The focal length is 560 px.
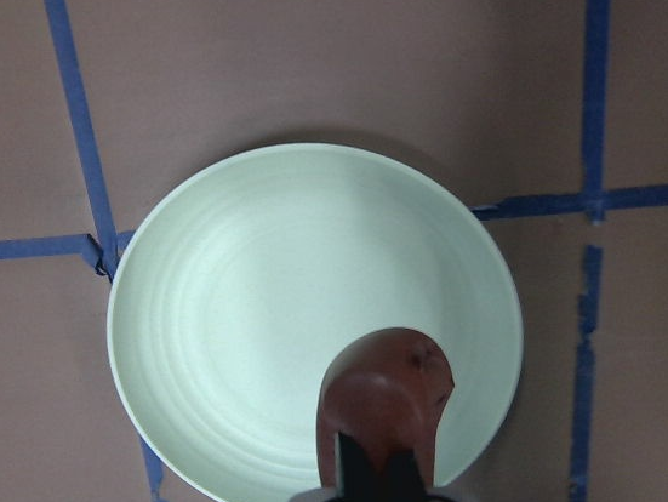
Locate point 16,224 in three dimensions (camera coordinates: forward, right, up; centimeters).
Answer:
(30.1, -17.1, 1.4)

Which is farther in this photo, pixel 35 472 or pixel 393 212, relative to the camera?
pixel 35 472

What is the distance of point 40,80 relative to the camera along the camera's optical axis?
27.9 cm

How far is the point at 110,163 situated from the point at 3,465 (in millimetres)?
209

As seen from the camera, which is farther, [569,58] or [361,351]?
[569,58]

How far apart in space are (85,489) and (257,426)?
126 millimetres

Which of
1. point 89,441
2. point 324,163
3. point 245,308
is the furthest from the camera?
point 89,441

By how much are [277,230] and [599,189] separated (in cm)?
15.8

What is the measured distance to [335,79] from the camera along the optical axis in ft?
0.879

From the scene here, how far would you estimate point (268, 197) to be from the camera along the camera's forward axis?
276 millimetres

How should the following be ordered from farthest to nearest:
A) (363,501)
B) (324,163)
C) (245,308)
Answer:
(245,308), (324,163), (363,501)

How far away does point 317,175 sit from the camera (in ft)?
0.865

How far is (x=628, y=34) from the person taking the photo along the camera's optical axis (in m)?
0.253

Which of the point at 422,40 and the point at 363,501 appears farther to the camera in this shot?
the point at 422,40

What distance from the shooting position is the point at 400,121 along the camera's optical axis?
27.1 cm

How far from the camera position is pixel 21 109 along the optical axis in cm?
28.4

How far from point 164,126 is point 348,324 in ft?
0.450

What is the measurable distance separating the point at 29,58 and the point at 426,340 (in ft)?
0.795

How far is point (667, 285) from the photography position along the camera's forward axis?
28.1 cm

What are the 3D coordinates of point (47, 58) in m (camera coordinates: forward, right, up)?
(0.276, -0.140, 0.094)

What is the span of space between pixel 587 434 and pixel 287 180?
21.3 centimetres

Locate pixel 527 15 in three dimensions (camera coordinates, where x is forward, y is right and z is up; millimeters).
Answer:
(254, 86, 105)

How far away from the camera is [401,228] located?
275mm
